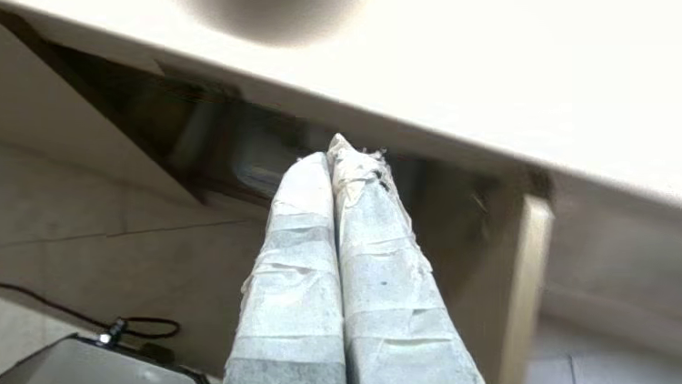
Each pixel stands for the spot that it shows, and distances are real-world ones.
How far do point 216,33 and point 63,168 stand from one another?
112.3 cm

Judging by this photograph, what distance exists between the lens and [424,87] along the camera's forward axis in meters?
0.355

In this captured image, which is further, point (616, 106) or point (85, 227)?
point (85, 227)

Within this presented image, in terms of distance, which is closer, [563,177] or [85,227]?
[563,177]

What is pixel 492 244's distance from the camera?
44.0 cm

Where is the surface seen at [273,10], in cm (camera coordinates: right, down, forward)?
(-4.3, -11.1, 35.9)

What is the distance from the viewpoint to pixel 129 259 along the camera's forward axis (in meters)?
1.273

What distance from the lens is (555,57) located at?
1.194 ft

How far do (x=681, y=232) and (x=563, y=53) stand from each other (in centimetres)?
12.7

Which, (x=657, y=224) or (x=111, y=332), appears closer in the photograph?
(x=657, y=224)

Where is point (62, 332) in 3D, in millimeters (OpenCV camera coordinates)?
(-614, 309, 1231)

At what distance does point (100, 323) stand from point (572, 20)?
3.813ft

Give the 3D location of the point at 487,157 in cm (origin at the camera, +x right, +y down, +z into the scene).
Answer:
(8.6, -2.0, 36.2)

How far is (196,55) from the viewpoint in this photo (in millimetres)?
349

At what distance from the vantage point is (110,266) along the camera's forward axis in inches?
49.94

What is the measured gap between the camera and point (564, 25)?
1.208 feet

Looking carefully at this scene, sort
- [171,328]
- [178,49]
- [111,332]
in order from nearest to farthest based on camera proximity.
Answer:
[178,49]
[111,332]
[171,328]

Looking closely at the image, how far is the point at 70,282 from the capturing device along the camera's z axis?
125.6cm

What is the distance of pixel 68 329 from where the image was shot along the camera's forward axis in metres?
1.233

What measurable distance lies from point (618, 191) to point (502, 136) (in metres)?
0.074

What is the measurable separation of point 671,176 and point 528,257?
90 mm

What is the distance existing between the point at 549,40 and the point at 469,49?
0.048 meters

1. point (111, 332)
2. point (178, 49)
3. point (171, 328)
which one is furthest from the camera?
point (171, 328)
